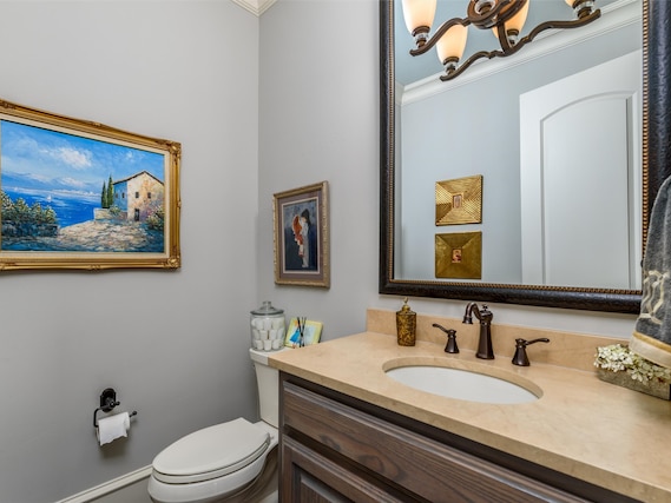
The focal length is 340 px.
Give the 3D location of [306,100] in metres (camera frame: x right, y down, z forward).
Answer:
(-0.16, -0.79, 1.76)

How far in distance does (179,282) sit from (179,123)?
82 centimetres

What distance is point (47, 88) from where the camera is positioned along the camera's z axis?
4.34 ft

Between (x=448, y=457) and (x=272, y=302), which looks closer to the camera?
(x=448, y=457)

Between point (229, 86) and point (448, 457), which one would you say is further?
point (229, 86)

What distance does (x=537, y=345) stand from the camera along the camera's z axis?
1049 mm

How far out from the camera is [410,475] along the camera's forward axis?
2.40 ft

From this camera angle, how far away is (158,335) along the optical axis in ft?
5.36

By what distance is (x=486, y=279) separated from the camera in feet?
3.85

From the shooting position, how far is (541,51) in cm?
108

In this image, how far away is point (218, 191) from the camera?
6.15 ft

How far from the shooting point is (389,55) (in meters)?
1.41

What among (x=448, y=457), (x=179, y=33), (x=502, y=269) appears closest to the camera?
(x=448, y=457)

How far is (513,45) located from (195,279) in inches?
66.5

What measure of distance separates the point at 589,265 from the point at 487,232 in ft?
0.96

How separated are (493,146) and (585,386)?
2.48 ft

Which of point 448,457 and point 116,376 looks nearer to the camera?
point 448,457

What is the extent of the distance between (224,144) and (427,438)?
176cm

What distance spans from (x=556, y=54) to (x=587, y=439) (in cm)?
105

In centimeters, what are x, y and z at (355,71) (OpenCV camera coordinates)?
(9, -82, 155)

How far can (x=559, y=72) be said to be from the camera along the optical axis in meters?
1.05

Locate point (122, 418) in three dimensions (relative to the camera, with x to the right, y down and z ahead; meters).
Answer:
(-0.93, 0.73, 1.44)

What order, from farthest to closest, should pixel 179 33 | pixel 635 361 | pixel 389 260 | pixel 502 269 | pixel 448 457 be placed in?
pixel 179 33, pixel 389 260, pixel 502 269, pixel 635 361, pixel 448 457
